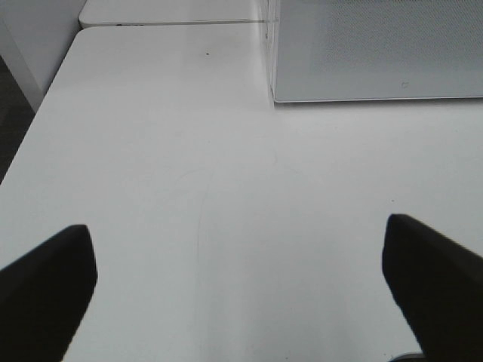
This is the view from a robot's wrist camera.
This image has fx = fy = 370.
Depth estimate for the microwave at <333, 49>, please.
46.0 cm
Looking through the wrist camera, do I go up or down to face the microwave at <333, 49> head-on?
up
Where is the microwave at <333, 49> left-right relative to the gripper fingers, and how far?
12.0 cm to the right
